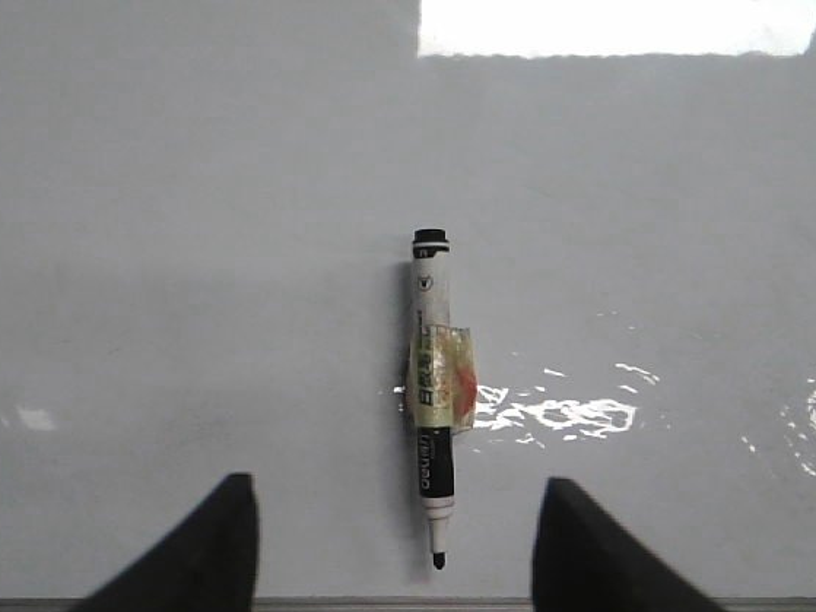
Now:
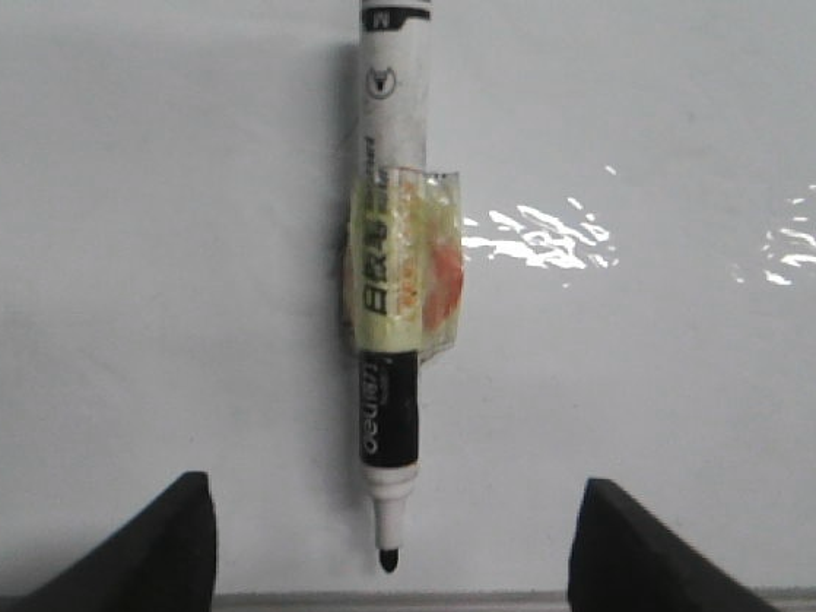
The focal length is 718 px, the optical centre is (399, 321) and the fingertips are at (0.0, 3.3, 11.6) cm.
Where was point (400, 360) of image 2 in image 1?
[442, 431]
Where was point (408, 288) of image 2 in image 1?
[443, 390]
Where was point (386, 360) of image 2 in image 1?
[434, 431]
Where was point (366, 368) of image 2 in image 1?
[421, 437]
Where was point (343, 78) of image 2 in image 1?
[404, 280]
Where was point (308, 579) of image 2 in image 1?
[387, 587]
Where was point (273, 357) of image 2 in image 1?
[365, 440]
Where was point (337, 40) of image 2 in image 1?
[401, 261]
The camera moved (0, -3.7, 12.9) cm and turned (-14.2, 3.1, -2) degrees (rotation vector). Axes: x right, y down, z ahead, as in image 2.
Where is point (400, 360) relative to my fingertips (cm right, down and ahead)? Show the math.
Same point in image 1: (442, 431)
Lens distortion: small
With the camera's turn undone = (442, 431) rotated by (14.2, -3.1, 2) degrees = (402, 253)
Disparity in y = 253 - 360 = -107 px
Pixels from centre = 253 - 321 = -68 px
Depth = (focal length * move down - pixels from centre * move ahead) / disparity = (718 * (-3.7) - (-68) * 12.9) / (-107) = (-2656.6 - (-877.2)) / (-107) = -1779.4 / (-107) = 16.6 cm
Right of the camera = (x - centre x) * depth / focal length = (400 - 399) * 16.6 / 718 = 0.0 cm
Down from the camera = (y - centre y) * depth / focal length = (360 - 321) * 16.6 / 718 = 0.9 cm
From the fingertips = (right, down, depth) - fingertips = (0.0, 0.9, 16.6) - (0.0, 3.3, 11.6) = (0.0, -2.4, 5.0) cm
Between the fingers? no
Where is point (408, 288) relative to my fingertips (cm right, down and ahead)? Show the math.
Same point in image 1: (443, 390)
Lens distortion: small
With the camera's turn undone = (443, 390) rotated by (14.2, -3.1, 2) degrees = (405, 212)
Disparity in y = 212 - 288 = -76 px
Pixels from centre = 212 - 321 = -109 px
Depth = (focal length * move down - pixels from centre * move ahead) / disparity = (718 * (-3.7) - (-109) * 12.9) / (-76) = (-2656.6 - (-1406.1)) / (-76) = -1250.5 / (-76) = 16.5 cm
Right of the camera = (x - centre x) * depth / focal length = (408 - 399) * 16.5 / 718 = 0.2 cm
Down from the camera = (y - centre y) * depth / focal length = (288 - 321) * 16.5 / 718 = -0.8 cm
From the fingertips = (right, down, depth) - fingertips = (0.2, -0.8, 16.5) - (0.0, 3.3, 11.6) = (0.2, -4.1, 4.9) cm
Between the fingers? no
